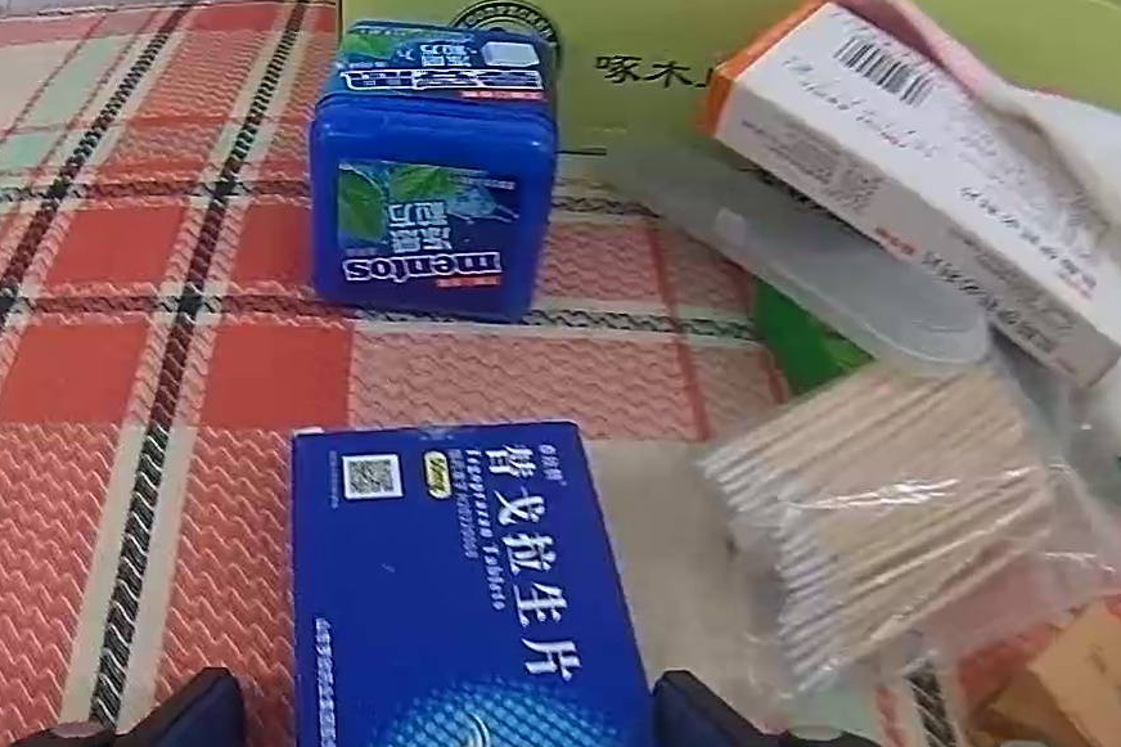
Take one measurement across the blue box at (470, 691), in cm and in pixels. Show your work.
Real size ≈ 5.1 cm
Edges: (299, 699), (644, 684)
Size in pixels = √((644 − 299)² + (699 − 684)²) = 345 px
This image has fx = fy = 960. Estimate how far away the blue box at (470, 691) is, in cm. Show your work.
Distance = focal length × real size / size in pixels = 960 × 5.1 / 345 = 14.2 cm
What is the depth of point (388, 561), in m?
0.152
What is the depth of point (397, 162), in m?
0.195
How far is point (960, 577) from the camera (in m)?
0.166
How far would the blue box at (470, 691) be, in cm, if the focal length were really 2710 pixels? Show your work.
Distance = focal length × real size / size in pixels = 2710 × 5.1 / 345 = 40.1 cm
